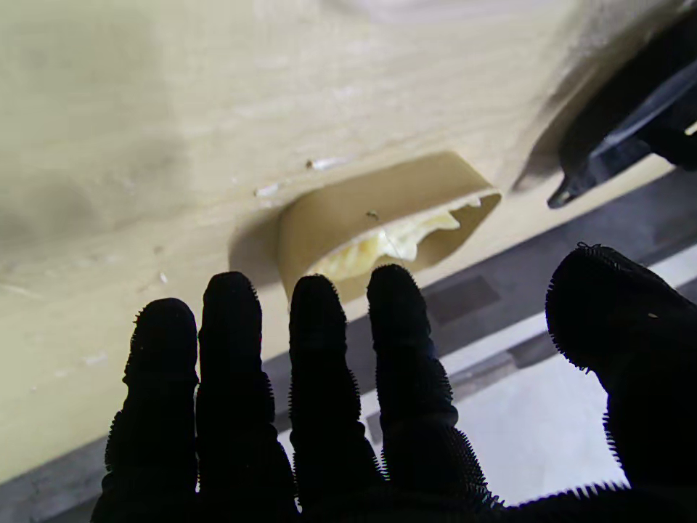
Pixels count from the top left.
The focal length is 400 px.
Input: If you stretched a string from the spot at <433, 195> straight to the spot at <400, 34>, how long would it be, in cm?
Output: Around 9.9 centimetres
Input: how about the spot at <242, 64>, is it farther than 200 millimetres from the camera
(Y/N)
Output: N
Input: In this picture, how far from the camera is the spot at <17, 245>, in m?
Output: Around 0.169 metres
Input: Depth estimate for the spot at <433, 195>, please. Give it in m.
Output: Around 0.246 metres
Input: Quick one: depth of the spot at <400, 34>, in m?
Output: Around 0.170 metres
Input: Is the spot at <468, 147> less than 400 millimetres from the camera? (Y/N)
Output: Y
